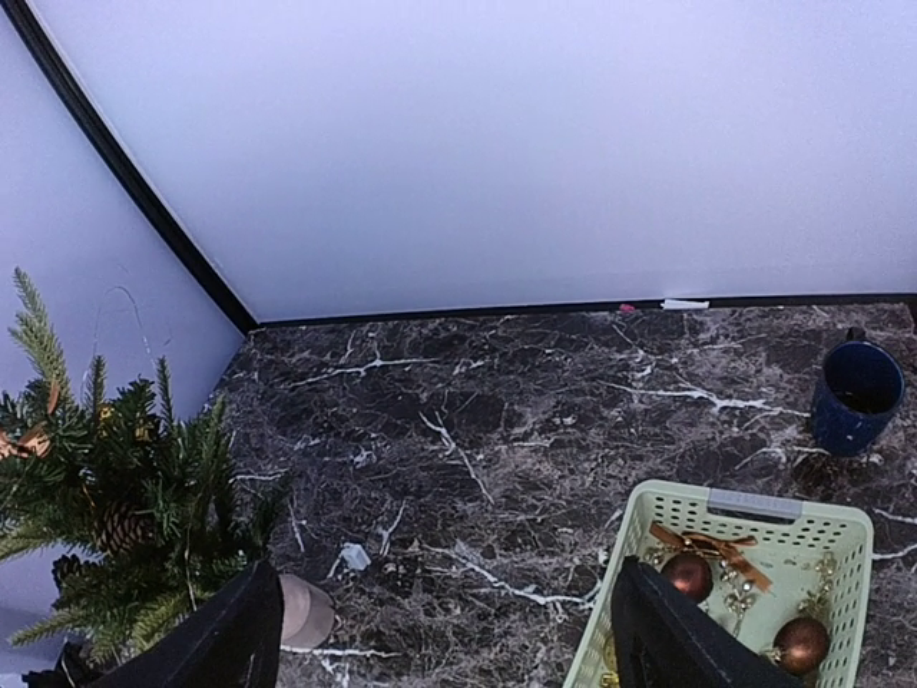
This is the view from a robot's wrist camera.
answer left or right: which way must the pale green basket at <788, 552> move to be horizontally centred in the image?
Left.

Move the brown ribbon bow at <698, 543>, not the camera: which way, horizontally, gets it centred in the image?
Left.

